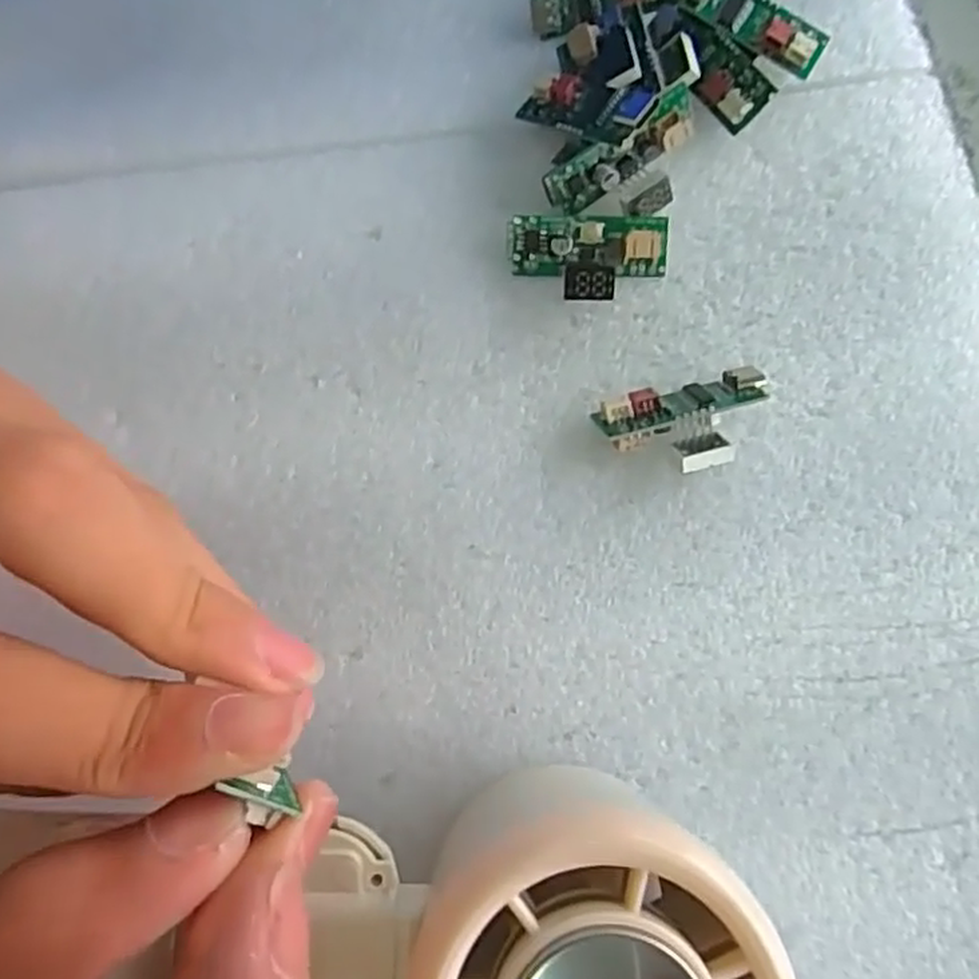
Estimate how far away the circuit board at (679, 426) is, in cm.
17.5
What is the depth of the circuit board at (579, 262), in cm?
18.5
